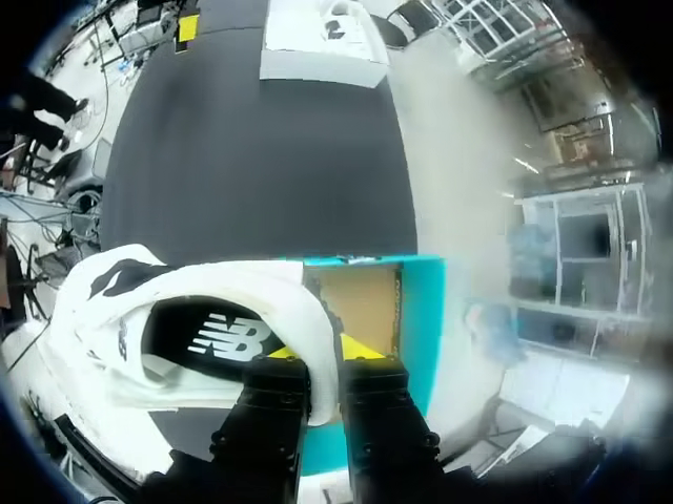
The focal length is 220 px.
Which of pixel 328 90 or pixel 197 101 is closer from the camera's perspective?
pixel 197 101

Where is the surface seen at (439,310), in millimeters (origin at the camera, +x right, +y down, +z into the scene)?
(178, 91, 323)

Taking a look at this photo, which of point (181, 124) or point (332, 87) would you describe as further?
point (332, 87)

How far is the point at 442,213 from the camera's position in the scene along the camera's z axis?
1.470ft

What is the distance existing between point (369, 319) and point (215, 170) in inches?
16.88

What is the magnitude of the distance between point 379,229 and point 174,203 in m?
0.417

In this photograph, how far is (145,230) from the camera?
1.053 ft

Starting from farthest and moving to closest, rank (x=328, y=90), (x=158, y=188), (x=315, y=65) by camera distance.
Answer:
(x=328, y=90), (x=315, y=65), (x=158, y=188)

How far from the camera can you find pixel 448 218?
1.445 ft

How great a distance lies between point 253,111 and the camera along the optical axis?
37.6 centimetres

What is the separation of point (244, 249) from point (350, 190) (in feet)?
0.777

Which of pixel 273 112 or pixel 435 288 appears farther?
pixel 273 112

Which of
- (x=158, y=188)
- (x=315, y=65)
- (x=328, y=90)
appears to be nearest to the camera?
(x=158, y=188)

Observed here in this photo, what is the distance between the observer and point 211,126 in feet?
1.156

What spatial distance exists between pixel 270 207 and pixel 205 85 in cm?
35.4

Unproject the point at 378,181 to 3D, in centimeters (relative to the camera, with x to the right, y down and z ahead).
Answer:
(10.4, -15.9, 45.5)

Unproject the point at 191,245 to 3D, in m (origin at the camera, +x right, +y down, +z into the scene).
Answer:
(-0.252, -0.017, 0.351)

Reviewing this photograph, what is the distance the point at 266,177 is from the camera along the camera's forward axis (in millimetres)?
390

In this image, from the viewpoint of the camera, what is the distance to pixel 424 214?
0.471 m

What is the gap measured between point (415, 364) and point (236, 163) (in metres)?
0.519

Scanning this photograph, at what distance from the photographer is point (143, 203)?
1.040 ft

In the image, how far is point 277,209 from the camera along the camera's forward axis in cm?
39.7

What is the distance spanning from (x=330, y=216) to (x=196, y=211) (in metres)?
0.259
